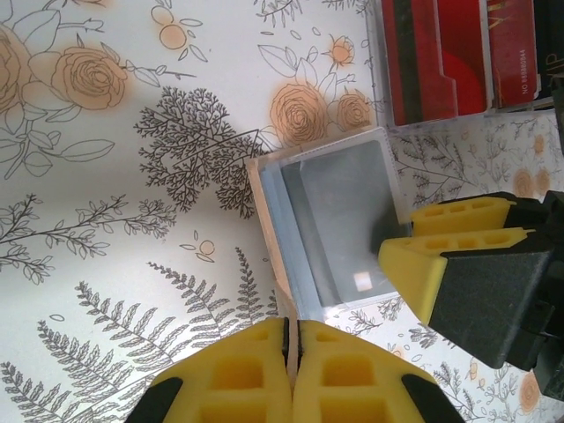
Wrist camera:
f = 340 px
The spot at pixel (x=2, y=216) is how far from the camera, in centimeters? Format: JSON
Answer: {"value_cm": 13.0}
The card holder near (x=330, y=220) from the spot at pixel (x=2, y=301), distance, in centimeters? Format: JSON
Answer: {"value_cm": 14.6}
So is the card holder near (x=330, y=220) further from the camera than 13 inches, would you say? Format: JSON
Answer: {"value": false}
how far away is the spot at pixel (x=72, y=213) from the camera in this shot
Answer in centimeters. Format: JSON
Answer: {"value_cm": 14.2}
